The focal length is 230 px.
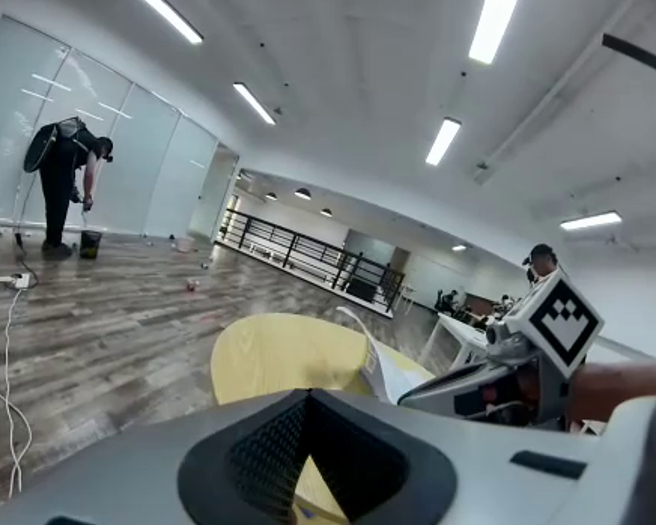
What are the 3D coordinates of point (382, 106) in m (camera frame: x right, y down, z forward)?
(0.992, -2.755, 3.620)

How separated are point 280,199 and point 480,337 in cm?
598.1

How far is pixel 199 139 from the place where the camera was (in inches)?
151.43

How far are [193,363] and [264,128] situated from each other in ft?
19.045

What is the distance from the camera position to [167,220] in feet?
12.656

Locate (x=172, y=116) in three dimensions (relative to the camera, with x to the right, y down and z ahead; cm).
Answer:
(-259.4, -259.4, 308.7)

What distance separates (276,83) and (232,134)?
1.496 m

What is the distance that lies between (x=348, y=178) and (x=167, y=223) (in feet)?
12.815

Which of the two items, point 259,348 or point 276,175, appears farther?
point 276,175

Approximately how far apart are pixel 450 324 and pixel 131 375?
2191mm

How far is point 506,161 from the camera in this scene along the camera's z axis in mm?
3269

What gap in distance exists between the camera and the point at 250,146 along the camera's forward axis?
536.9 centimetres

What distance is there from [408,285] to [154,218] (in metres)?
5.825

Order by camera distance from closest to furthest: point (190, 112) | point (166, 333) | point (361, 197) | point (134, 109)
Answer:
point (166, 333) → point (134, 109) → point (190, 112) → point (361, 197)

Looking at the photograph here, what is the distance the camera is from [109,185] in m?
2.510

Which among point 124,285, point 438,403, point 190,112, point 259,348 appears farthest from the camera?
point 190,112

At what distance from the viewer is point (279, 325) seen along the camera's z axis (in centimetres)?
52.6

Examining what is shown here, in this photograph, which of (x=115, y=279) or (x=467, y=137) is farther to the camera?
(x=467, y=137)

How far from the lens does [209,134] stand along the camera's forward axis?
4027 millimetres

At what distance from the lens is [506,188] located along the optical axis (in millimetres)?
4001

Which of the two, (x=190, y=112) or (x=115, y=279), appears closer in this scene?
(x=115, y=279)

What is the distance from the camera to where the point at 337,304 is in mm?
4114

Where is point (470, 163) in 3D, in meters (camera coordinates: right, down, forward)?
(2.757, -1.952, 3.959)
